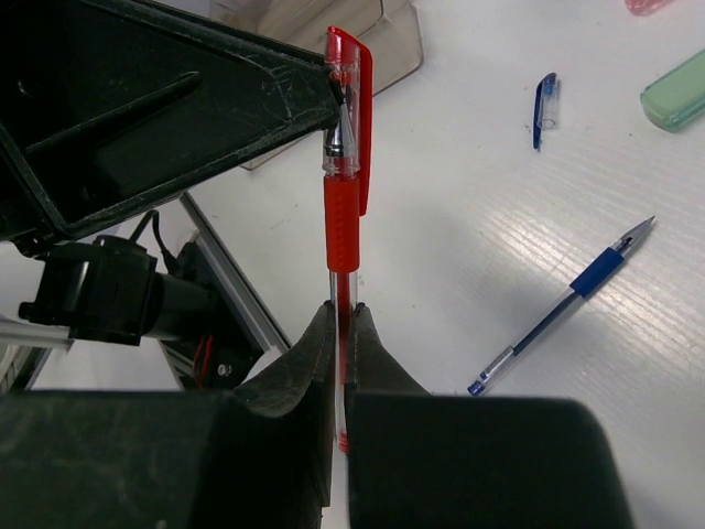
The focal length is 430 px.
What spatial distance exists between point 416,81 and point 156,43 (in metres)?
0.28

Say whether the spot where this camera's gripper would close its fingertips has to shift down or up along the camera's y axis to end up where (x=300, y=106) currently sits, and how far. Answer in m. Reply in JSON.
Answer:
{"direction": "up", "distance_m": 0.058}

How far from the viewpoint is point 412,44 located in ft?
1.20

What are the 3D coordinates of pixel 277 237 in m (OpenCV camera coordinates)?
(-0.082, -0.023, 0.418)

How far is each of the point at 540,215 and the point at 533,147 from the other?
0.156ft

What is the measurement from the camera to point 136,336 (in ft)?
1.19

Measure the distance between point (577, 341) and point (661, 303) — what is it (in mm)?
44

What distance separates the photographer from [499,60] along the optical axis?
31.1 cm

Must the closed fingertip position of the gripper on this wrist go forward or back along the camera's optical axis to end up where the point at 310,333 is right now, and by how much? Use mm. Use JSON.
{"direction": "back", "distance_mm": 34}

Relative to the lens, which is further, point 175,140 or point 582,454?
point 175,140

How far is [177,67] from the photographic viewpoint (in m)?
0.11

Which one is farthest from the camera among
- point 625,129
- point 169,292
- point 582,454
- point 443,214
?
point 169,292

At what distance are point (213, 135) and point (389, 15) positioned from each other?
0.35m

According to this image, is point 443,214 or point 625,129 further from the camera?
point 443,214

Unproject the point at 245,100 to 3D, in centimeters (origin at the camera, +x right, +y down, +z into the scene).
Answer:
(-2.9, -4.0, 10.8)

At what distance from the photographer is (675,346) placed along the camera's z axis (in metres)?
0.20

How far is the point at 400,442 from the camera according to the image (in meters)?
0.03

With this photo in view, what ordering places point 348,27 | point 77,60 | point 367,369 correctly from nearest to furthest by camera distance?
point 367,369 → point 77,60 → point 348,27

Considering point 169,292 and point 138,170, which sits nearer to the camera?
point 138,170

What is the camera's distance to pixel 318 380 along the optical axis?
0.08 m

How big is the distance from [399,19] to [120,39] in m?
0.34

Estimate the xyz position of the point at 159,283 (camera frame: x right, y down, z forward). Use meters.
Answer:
(-0.183, 0.020, 0.388)

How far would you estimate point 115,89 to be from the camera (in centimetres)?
11.1

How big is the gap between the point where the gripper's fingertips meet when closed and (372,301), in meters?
0.18

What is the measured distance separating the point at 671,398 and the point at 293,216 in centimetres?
31.7

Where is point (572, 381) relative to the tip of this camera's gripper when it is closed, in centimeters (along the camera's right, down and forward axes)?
(11.8, 4.5, 7.9)

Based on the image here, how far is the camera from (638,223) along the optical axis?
8.99 inches
